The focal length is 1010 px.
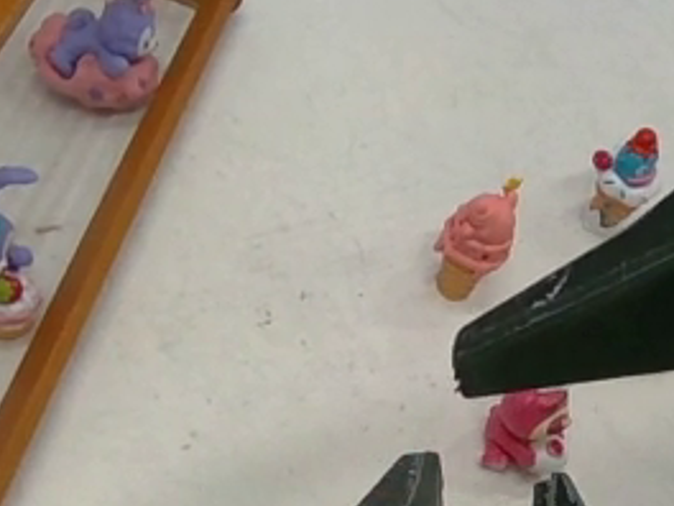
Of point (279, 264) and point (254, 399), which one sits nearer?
point (254, 399)

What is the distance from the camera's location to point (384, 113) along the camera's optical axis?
635mm

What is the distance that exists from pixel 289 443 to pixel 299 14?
300 mm

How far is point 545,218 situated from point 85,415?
0.297 m

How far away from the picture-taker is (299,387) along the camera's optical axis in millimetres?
506

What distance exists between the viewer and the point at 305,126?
61.2cm

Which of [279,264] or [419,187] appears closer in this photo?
[279,264]

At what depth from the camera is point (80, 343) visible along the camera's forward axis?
0.494 meters

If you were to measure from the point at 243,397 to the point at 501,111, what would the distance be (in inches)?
11.02

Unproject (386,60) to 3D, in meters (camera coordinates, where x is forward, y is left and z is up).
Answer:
(0.663, -0.034, 0.122)

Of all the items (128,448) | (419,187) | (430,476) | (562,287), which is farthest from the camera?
(419,187)

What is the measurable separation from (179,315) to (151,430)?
64 mm

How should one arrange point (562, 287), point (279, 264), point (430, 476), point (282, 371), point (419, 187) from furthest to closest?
1. point (419, 187)
2. point (279, 264)
3. point (282, 371)
4. point (562, 287)
5. point (430, 476)

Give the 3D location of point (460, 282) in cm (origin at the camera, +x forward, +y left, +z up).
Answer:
(54.9, -6.8, -1.6)

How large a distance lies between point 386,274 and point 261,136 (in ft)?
0.359

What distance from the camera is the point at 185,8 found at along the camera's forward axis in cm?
63.4

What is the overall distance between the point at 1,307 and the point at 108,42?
0.514ft

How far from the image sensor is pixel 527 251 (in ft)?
1.965

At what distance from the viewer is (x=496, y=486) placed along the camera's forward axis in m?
0.498

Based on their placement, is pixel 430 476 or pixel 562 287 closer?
pixel 430 476

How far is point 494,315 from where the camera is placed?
0.178 meters

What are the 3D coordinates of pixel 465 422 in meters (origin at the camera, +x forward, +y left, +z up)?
(0.516, -0.067, -0.088)

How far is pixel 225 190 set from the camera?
568 millimetres
